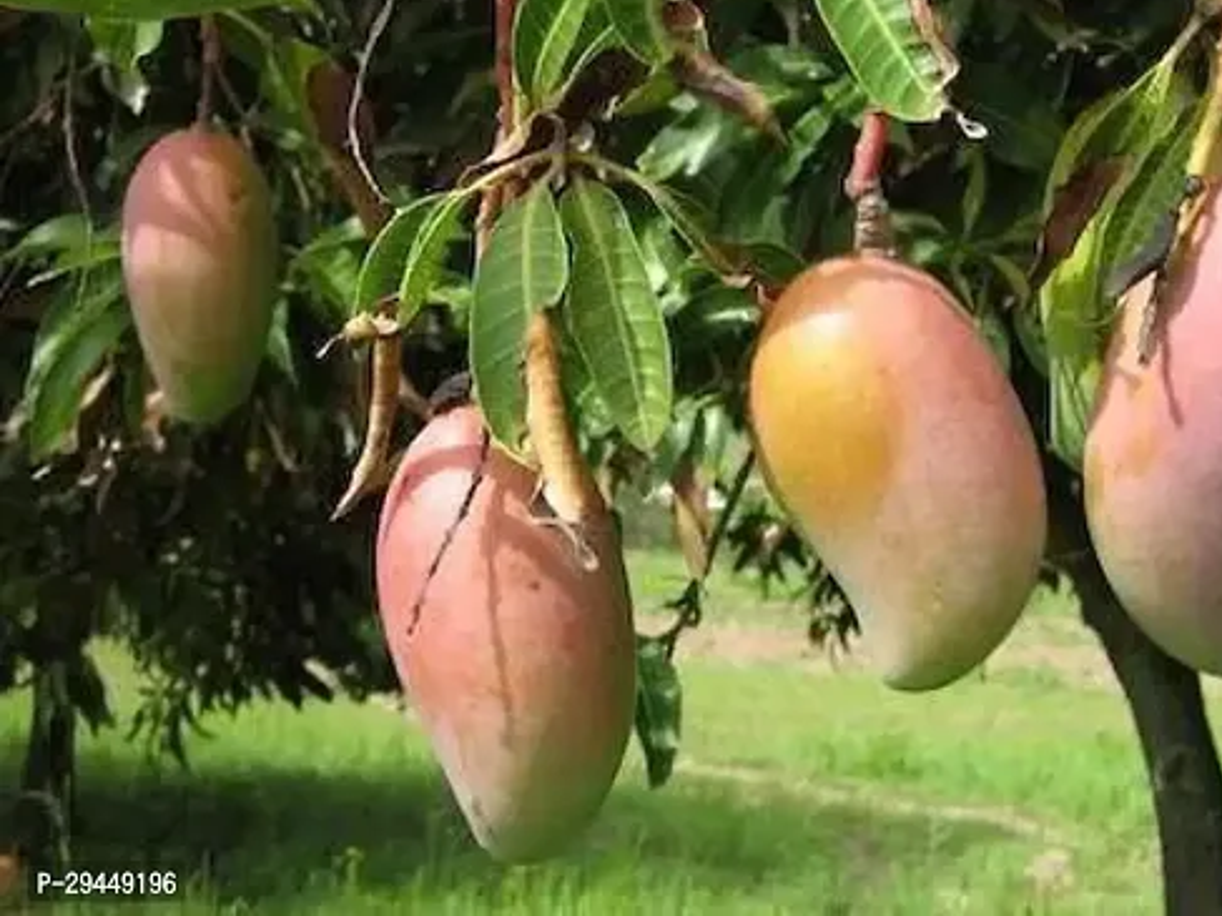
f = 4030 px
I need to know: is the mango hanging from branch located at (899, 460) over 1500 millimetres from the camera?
no
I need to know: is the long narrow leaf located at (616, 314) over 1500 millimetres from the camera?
no
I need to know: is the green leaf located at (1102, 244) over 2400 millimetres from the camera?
no
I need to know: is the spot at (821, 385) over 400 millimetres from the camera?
yes
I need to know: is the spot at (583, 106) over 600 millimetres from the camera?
yes
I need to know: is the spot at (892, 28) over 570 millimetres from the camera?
yes
